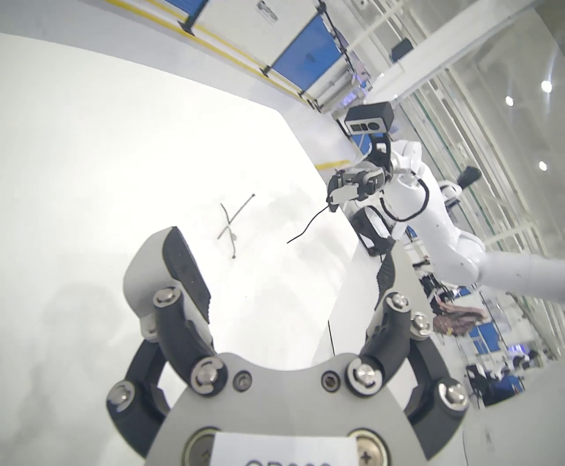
Distance of the spot at pixel <295, 143> from the lens?
Answer: Approx. 2.6 feet.
Please tell me the depth of the spot at pixel <413, 27> as seen from the camera.
Answer: Approx. 12.1 feet.
Distance of the spot at pixel <56, 167> from the lens?
Answer: Approx. 0.6 feet.
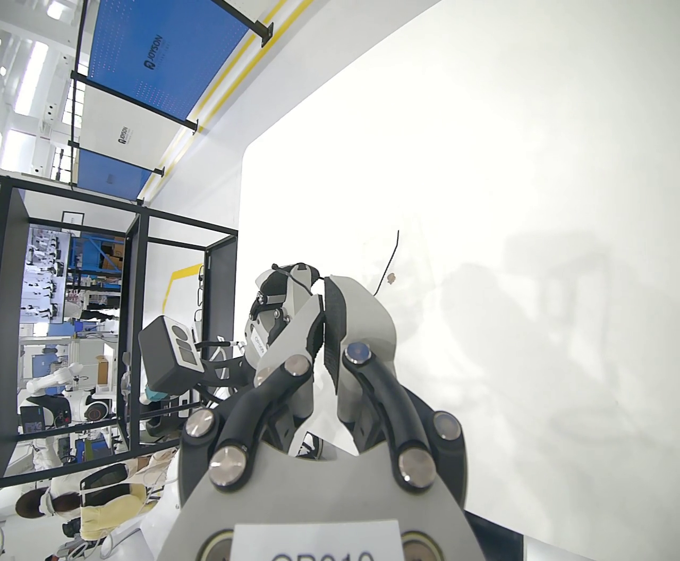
Distance of the spot at pixel <518, 111> from the lens?
Answer: Approx. 0.8 feet.
Please tell me the depth of the spot at pixel <249, 25> as seen from the camera.
Answer: Approx. 6.7 feet.
Distance of the spot at pixel <62, 147> from the lens?
Answer: Approx. 10.9 feet.
